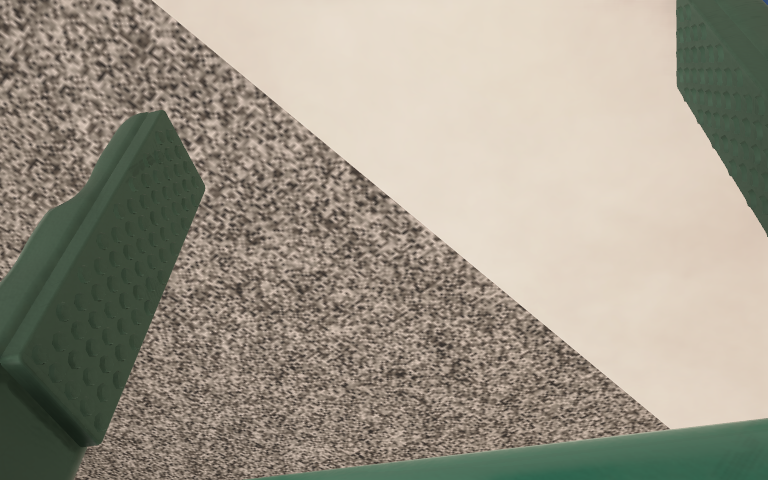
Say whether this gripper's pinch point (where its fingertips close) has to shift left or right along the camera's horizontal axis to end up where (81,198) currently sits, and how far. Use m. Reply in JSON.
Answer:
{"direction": "left", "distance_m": 0.061}

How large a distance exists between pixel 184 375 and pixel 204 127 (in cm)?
81.9

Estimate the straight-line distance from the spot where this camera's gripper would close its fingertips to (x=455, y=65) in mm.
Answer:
304

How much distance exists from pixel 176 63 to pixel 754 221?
42.58 inches

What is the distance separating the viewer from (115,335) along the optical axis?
0.377ft

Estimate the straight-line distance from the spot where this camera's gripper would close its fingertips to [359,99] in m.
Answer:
0.316

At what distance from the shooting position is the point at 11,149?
1.435 metres

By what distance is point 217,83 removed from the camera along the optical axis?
1313mm

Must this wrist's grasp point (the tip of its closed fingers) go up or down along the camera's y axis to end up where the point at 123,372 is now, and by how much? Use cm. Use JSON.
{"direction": "down", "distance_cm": 5.2}

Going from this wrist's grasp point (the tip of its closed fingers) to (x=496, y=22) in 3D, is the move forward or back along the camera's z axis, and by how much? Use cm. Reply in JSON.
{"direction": "forward", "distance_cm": 27.1}

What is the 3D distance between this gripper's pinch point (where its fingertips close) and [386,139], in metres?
0.330

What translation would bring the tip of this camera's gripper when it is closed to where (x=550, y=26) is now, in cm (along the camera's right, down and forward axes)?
(9.5, -10.0, 27.1)

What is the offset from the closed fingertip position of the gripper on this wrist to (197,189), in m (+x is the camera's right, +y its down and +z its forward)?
(-0.049, 0.018, 0.013)

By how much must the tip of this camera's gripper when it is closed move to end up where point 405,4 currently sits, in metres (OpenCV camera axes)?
(0.007, -0.112, 0.266)

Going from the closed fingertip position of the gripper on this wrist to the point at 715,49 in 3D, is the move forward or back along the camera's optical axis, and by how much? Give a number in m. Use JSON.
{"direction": "back", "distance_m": 0.035}

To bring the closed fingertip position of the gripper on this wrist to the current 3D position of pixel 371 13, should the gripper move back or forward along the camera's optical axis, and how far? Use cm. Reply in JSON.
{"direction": "forward", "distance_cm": 27.1}

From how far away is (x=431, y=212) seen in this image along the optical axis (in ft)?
1.670

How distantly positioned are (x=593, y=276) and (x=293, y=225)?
1.058m

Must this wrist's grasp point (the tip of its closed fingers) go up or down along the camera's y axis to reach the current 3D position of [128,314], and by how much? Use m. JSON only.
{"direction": "down", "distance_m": 0.043}

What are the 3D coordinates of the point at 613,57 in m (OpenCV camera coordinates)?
(0.143, -0.114, 0.425)
